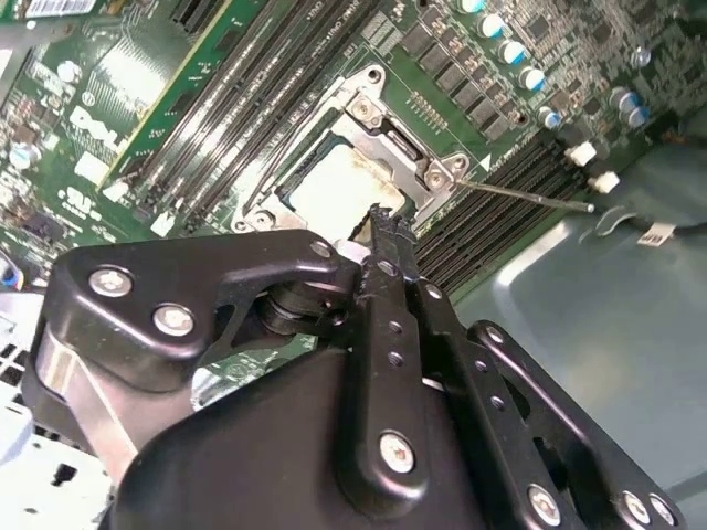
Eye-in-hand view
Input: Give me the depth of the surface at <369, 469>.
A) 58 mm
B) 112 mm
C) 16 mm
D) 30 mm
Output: A
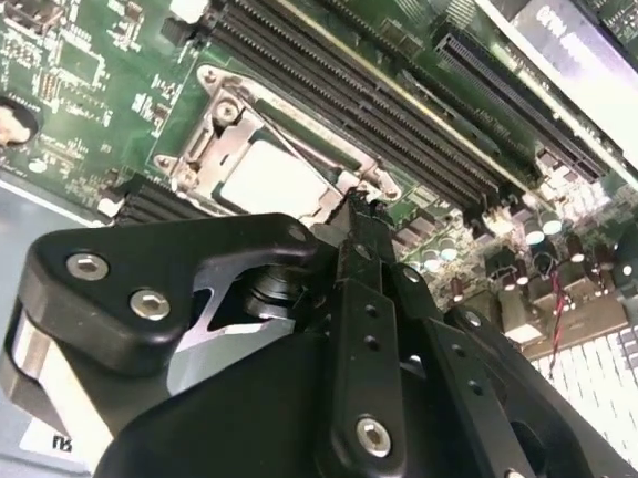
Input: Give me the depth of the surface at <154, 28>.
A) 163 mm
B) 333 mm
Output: A
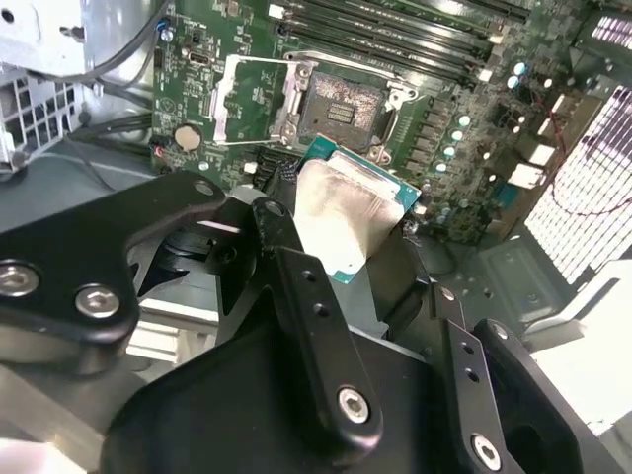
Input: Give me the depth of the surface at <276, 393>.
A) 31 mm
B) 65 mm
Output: B
